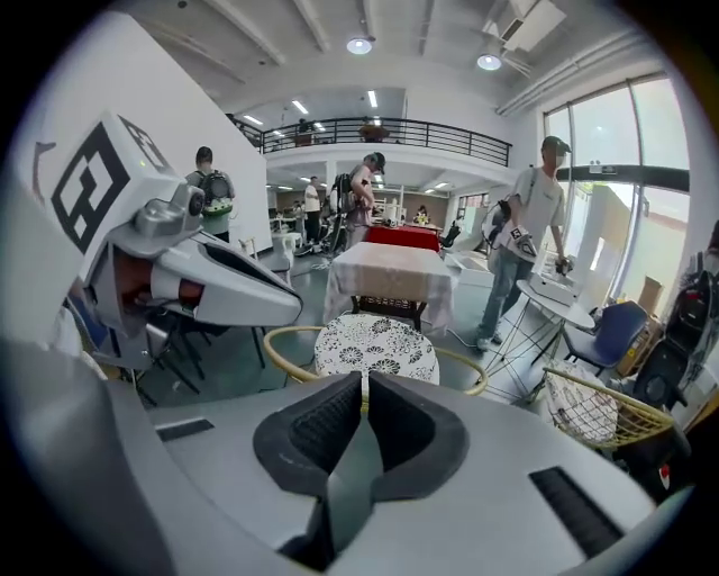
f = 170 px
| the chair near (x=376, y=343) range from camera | 628 millimetres |
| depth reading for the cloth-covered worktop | 819 millimetres |
